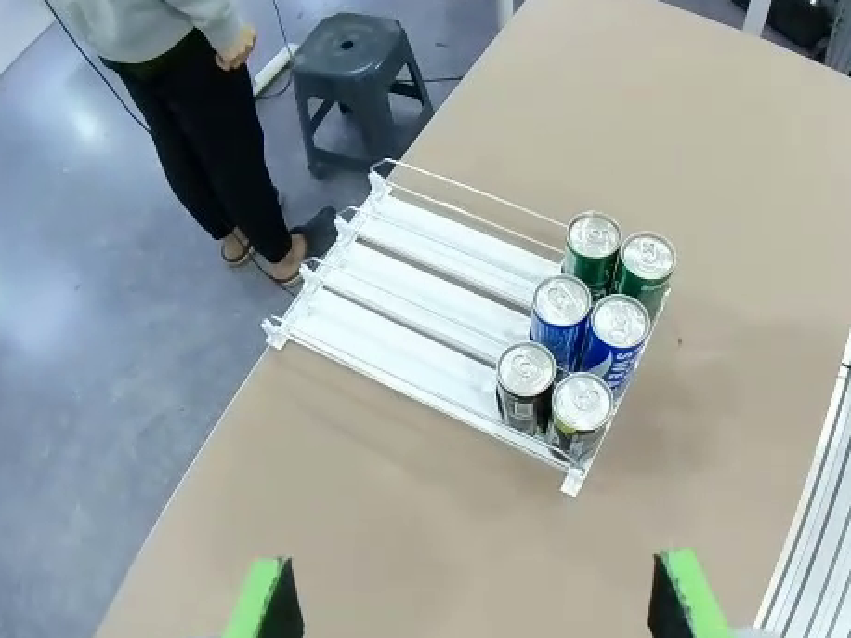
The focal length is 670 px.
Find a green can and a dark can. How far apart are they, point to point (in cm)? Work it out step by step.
Green can: at (595, 237), depth ≈ 60.5 cm
Dark can: at (524, 371), depth ≈ 57.5 cm
Offset across the image ≈ 14.0 cm
Depth offset = 60.5 - 57.5 = 3.0 cm
Total distance = √(offset across the image² + depth offset²) = √(14.0² + 3.0²) = 14.3 cm
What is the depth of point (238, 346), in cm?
174.3
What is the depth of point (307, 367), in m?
0.724
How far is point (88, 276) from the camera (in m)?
1.874
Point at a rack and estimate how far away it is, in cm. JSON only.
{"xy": [418, 298], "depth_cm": 74.2}
